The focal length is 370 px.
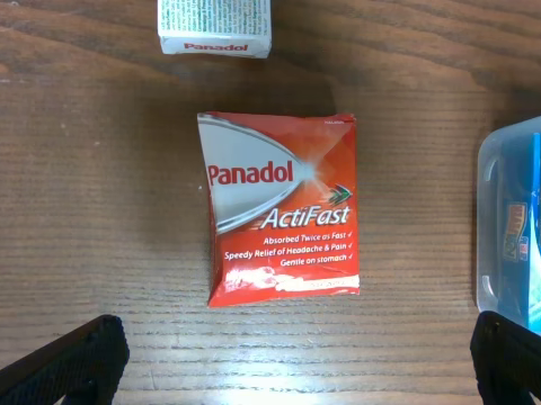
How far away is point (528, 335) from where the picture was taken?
0.242 ft

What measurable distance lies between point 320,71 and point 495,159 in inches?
4.10

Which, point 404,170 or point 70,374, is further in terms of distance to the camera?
point 404,170

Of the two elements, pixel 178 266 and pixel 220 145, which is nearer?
pixel 220 145

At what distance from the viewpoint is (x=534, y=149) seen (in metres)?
0.163

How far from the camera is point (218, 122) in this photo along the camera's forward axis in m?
0.154

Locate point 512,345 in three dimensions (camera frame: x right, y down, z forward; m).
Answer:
(0.052, 0.031, 0.075)

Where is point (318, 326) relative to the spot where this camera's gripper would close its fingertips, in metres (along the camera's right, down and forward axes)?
(0.021, 0.032, 0.098)

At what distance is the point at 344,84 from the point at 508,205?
0.105 meters

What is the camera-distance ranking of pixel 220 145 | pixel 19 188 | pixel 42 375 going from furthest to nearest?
pixel 19 188 → pixel 220 145 → pixel 42 375

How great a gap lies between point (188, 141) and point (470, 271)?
0.560ft

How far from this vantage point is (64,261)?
0.180 metres

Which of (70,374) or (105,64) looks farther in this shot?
(105,64)

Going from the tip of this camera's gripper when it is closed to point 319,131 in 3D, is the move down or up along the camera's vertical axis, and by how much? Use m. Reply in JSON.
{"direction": "up", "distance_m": 0.065}

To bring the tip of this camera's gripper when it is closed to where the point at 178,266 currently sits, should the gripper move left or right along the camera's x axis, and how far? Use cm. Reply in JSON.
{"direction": "left", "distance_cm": 5.0}

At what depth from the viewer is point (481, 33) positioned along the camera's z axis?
20.0 cm

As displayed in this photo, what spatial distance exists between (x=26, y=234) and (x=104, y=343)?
4.68 inches

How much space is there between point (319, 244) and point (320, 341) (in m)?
0.067

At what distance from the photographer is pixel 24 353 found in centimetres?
17.9

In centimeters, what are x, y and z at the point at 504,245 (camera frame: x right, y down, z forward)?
(12.2, 2.3, 18.3)

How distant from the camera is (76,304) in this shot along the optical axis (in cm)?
18.1

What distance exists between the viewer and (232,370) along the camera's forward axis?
0.620ft

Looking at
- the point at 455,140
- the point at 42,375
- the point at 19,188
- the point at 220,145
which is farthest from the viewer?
the point at 455,140

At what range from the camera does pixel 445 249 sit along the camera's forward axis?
0.200 metres

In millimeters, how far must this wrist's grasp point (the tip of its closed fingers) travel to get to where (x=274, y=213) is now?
65

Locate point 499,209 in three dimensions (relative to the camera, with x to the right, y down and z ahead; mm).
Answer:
(120, 4, 184)

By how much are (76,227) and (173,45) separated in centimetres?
9.7
